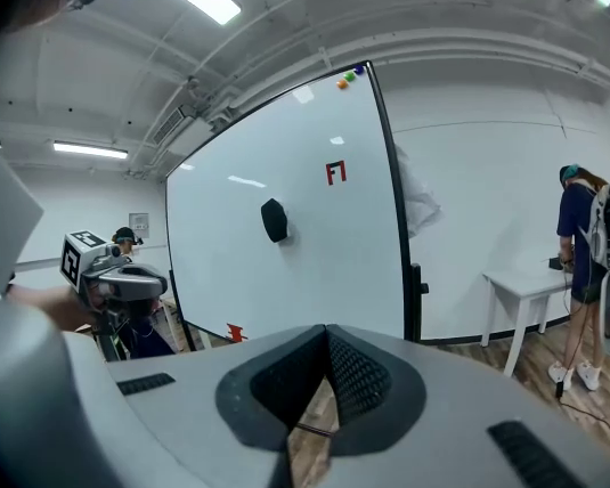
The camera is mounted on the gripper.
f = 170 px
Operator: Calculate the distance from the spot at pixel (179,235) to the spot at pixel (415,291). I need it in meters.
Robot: 1.059
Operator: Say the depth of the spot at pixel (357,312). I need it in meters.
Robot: 0.412
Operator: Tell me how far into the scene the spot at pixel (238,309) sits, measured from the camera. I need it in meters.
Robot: 0.633
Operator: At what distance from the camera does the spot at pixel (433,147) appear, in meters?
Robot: 1.238
